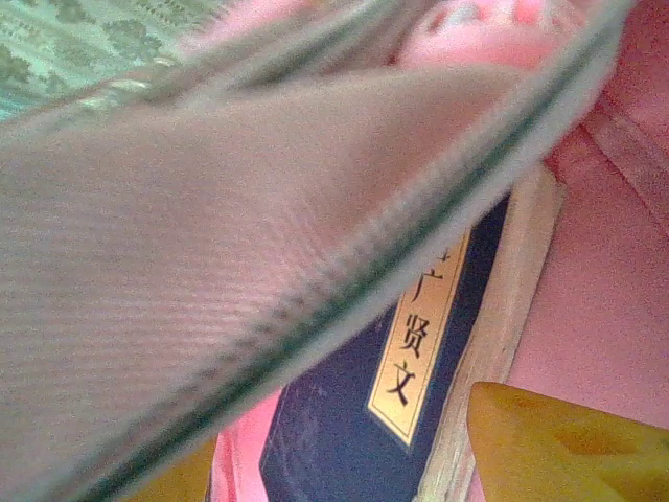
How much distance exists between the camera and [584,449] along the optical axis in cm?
7.2

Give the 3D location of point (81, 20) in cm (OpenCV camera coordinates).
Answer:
(-31.3, -28.1, 49.2)

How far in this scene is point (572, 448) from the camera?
7.2 cm

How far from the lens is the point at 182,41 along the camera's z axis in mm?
517

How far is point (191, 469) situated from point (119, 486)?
0.082ft

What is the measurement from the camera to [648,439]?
0.212 ft

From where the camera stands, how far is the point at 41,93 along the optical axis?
1.951ft

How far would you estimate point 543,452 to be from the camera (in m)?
0.06

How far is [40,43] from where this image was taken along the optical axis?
522 millimetres

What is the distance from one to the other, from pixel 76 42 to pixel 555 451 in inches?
26.00

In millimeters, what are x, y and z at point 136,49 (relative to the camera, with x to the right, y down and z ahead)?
(-264, -263, 529)

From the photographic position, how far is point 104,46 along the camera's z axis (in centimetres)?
52.5

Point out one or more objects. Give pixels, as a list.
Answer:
- dark blue book (345, 418)
